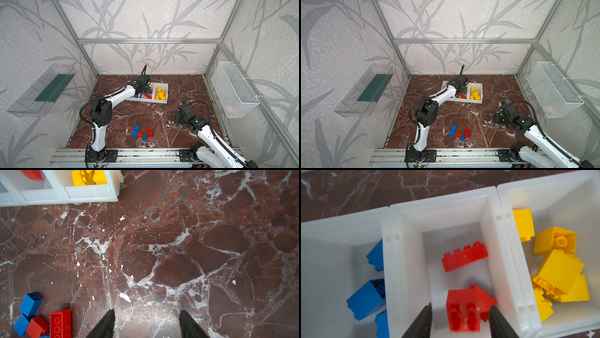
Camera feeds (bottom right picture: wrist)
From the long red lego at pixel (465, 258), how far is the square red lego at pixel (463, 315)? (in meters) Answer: Looks like 0.07 m.
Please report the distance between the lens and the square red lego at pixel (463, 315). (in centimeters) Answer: 11 cm.
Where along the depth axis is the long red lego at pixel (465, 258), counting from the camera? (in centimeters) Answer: I'd say 17 cm.
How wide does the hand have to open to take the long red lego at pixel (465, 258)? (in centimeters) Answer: About 2 cm, judging by the image.
